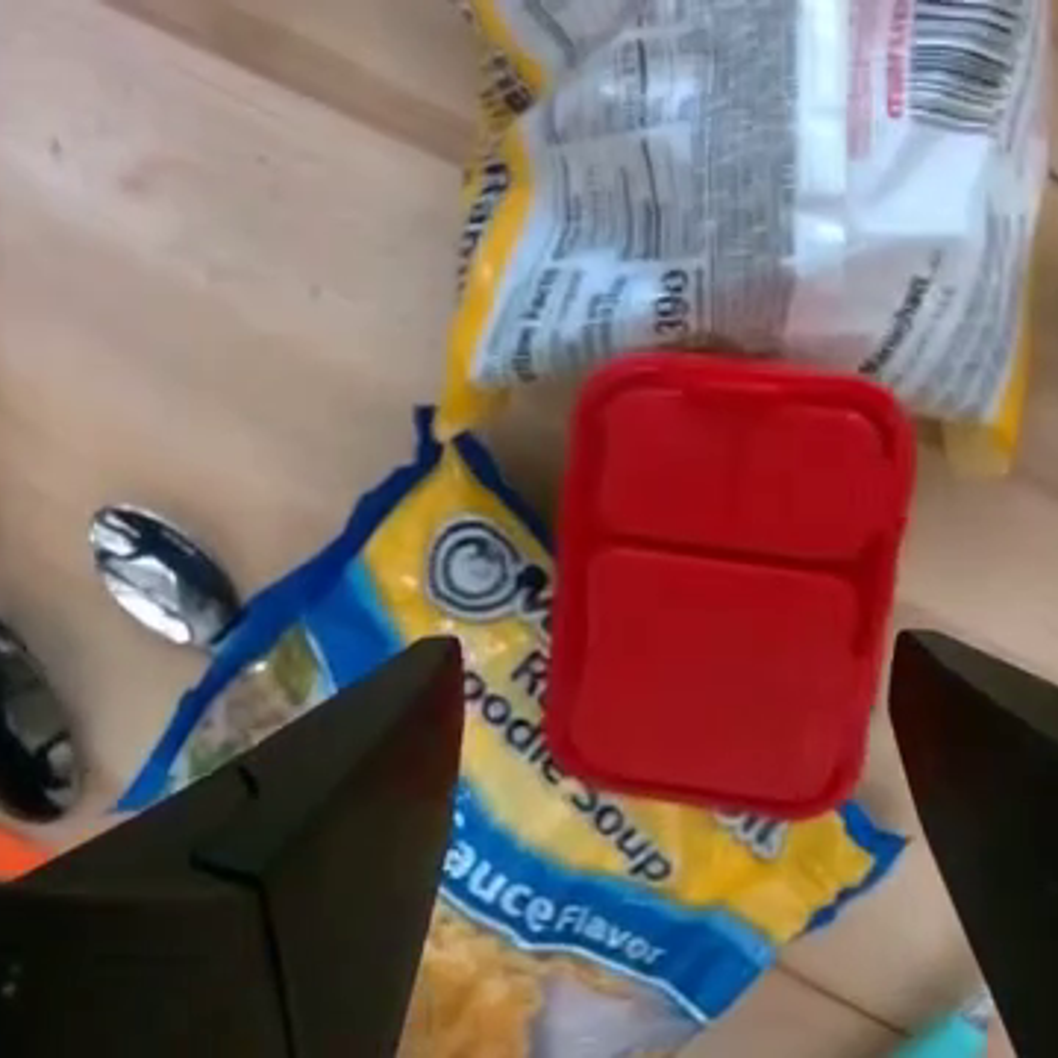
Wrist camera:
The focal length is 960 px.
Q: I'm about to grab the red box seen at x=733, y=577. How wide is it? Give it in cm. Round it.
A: About 5cm.
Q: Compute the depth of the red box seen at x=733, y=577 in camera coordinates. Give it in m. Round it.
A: That's 0.13m.
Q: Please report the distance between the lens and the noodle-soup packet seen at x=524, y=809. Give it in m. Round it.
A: The noodle-soup packet seen at x=524, y=809 sits about 0.19m away.
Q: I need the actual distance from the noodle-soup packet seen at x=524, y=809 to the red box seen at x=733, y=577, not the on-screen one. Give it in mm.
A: Roughly 83mm.
